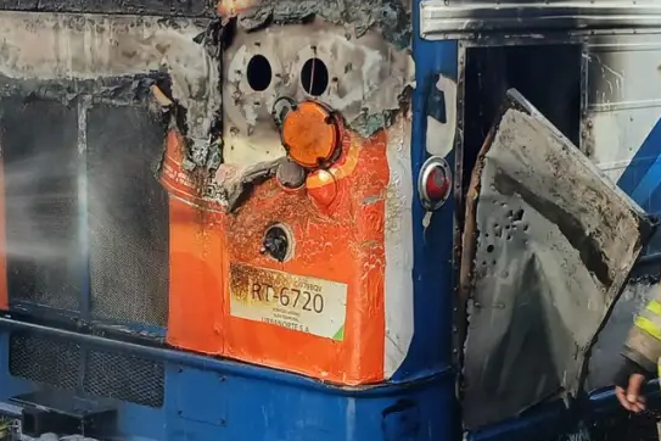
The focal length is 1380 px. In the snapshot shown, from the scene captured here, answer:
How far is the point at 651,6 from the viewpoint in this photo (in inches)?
194

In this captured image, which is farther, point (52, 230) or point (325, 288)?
point (52, 230)

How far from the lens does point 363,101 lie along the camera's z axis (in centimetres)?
417

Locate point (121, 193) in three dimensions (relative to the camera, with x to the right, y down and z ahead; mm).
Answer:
(-722, -97, 4850)

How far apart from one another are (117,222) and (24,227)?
0.47m

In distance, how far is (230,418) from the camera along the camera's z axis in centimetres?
454

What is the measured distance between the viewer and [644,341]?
368 cm

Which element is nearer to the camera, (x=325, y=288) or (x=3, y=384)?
(x=325, y=288)

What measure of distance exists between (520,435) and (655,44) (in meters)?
1.51

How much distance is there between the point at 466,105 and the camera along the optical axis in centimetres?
440

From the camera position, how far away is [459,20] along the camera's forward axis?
4222 millimetres

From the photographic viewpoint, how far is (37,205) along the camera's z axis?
5111 mm

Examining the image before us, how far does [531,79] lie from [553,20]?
213 mm

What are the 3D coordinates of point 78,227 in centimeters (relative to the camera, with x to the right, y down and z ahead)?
(-89, 2, 498)

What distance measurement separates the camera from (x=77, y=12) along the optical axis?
4.87 meters

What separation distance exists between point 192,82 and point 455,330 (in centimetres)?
118

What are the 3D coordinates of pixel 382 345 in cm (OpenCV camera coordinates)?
(16, 37, 420)

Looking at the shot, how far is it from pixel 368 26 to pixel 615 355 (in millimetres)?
1617

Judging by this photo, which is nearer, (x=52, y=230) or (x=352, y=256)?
(x=352, y=256)

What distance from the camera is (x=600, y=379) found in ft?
16.1

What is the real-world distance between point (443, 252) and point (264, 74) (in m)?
0.80
